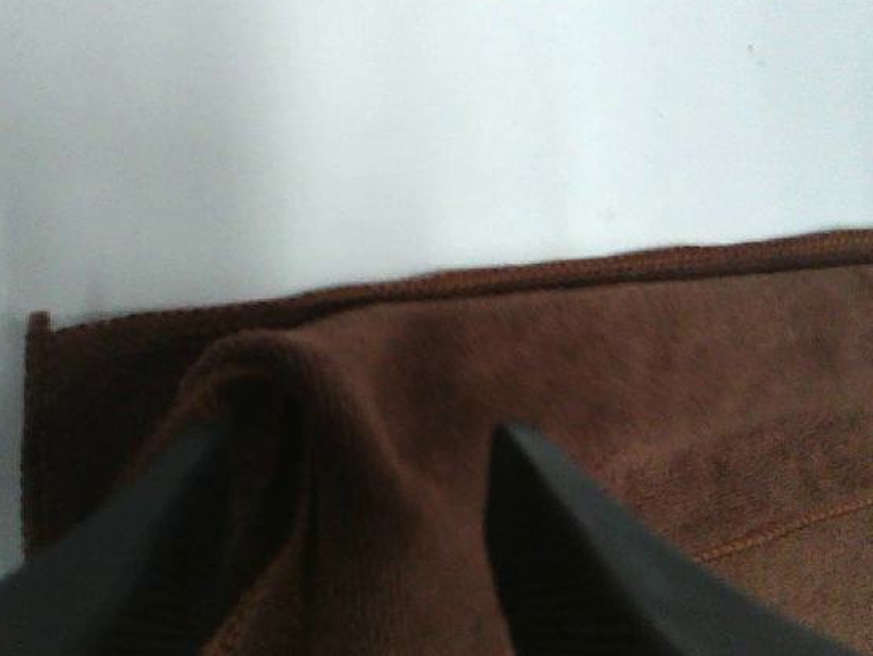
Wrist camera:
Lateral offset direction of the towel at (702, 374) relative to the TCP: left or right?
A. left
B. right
B.
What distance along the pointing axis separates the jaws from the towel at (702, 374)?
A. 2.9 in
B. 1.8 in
A.
